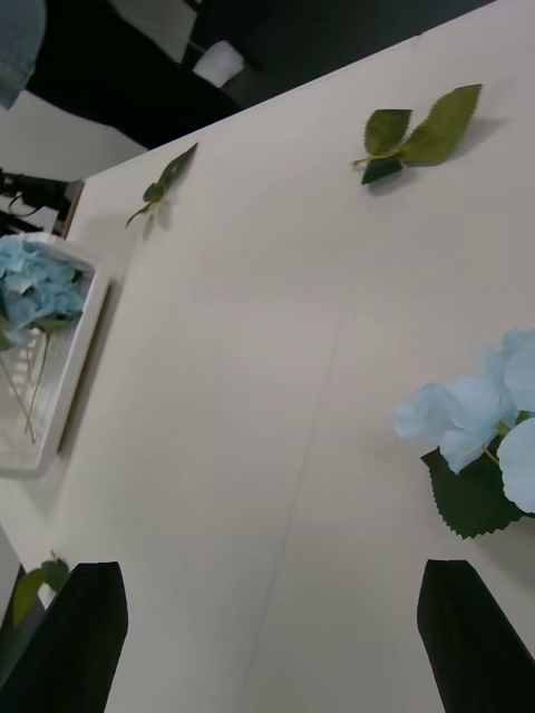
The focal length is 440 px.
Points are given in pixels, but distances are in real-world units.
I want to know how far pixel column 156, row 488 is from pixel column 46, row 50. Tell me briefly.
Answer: Roughly 130.2 cm.
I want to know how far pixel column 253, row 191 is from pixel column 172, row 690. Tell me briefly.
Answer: Roughly 50.9 cm.
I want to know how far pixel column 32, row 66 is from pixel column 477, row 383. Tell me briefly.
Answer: Roughly 150.6 cm.
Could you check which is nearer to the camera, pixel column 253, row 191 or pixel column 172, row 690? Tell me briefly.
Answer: Pixel column 172, row 690, I think.
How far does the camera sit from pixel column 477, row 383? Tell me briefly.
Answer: 17.1 cm.
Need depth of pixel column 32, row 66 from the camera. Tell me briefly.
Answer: Approximately 120.6 cm.
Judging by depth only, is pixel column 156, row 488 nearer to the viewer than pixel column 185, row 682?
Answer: no
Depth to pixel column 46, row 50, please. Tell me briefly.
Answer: Approximately 118.9 cm.
